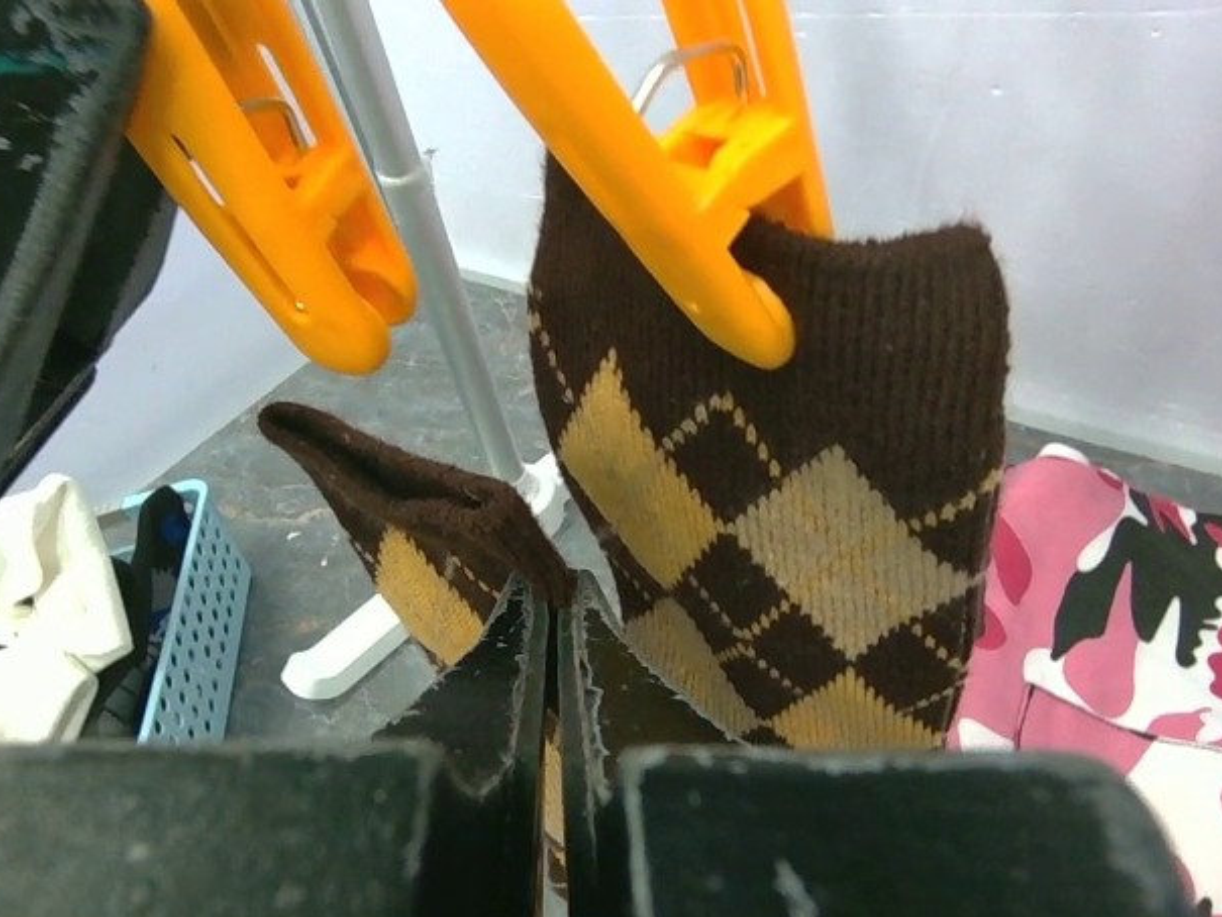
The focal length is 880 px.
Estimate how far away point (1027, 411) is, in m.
0.569
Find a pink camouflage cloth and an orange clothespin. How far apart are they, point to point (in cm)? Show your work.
Pink camouflage cloth: pixel (1202, 645), depth ≈ 39.6 cm
Orange clothespin: pixel (257, 162), depth ≈ 9.5 cm
Offset across the image ≈ 34.3 cm
Depth offset = 39.6 − 9.5 = 30.1 cm
Straight-line distance = √(offset across the image² + depth offset²) = √(34.3² + 30.1²) = 45.6 cm
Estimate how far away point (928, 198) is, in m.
0.538
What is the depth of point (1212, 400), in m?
0.501
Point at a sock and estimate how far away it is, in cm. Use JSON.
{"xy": [786, 489], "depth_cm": 12.1}
